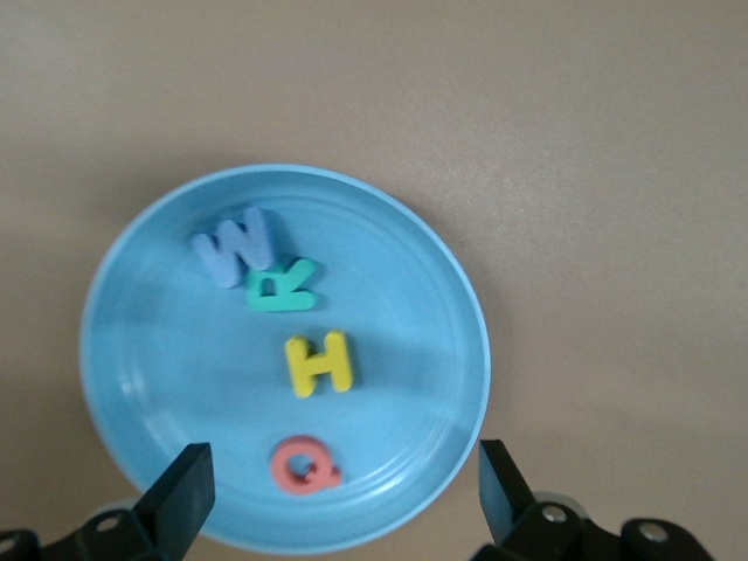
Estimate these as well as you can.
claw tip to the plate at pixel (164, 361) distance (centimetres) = 12.6
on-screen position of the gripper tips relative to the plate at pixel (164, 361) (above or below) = below
